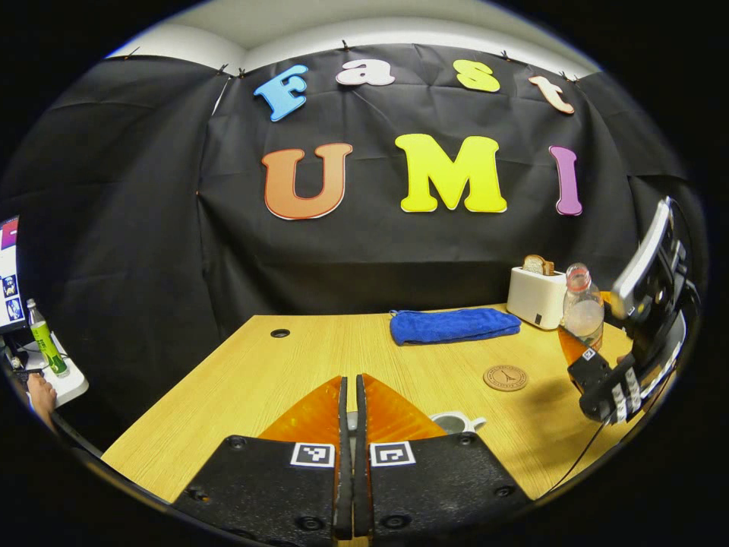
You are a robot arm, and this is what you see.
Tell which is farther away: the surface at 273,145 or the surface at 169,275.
Farther: the surface at 273,145

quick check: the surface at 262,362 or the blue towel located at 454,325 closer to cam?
That's the surface at 262,362.

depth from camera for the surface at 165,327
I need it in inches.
Its depth is about 21.6 in.

